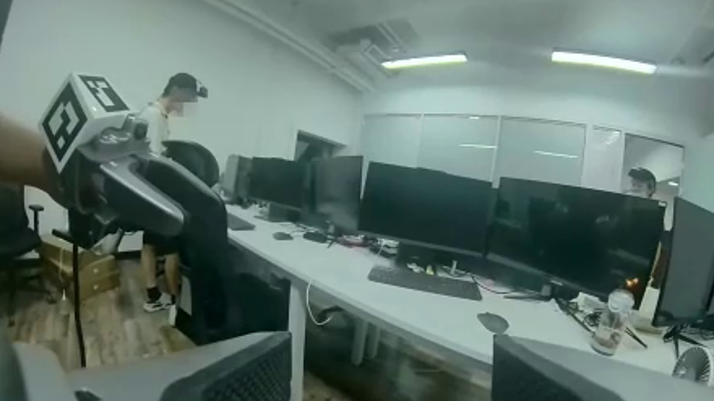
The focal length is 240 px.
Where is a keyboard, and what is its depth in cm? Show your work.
Position in the image: (425, 278)
Endpoints: (371, 270), (479, 292)
Size in pixels = √((479 − 371)² + (292 − 270)²) = 110 px
Actual size ≈ 42.0 cm
Depth = focal length × actual size / size in pixels = 240 × 42.0 / 110 = 91.6 cm
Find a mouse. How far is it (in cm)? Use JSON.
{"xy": [495, 323], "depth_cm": 63.1}
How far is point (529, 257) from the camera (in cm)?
86.9
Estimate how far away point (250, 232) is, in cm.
119.9
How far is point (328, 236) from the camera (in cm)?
136.8
